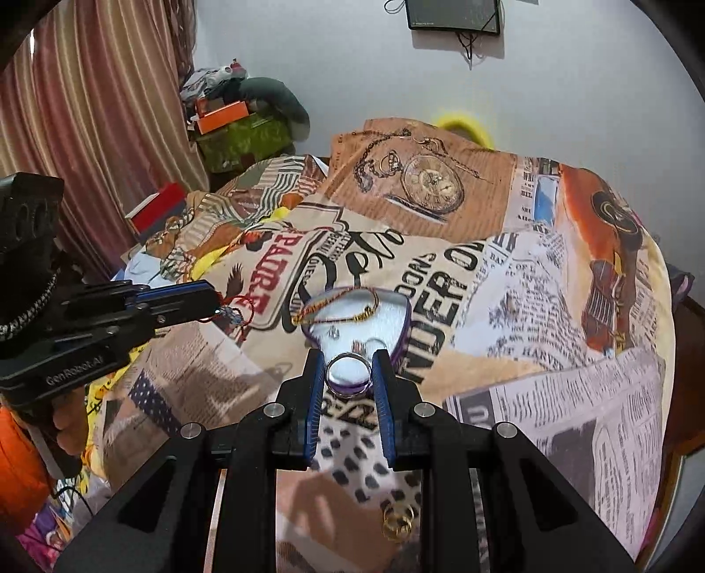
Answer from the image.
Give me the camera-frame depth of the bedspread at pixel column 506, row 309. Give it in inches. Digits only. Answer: 9.4
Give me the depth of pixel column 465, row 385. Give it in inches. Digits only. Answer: 7.3
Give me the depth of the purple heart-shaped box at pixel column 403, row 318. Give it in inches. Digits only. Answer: 9.1
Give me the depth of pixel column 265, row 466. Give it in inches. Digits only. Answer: 2.2
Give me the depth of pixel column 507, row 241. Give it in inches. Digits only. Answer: 12.0
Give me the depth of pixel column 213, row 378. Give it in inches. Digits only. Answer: 9.2
